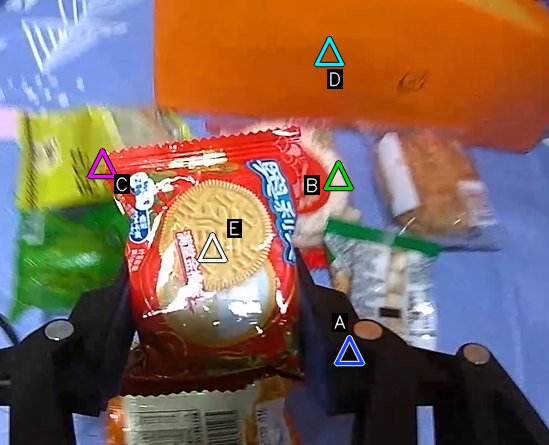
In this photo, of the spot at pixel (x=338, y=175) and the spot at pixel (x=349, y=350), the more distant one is the spot at pixel (x=338, y=175).
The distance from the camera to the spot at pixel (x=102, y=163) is 0.167 m.
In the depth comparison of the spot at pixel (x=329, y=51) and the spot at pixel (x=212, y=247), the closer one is the spot at pixel (x=212, y=247).
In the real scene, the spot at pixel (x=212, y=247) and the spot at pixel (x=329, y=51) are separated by 0.146 m, point to point.
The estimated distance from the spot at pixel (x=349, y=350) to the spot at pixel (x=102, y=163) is 0.143 m.
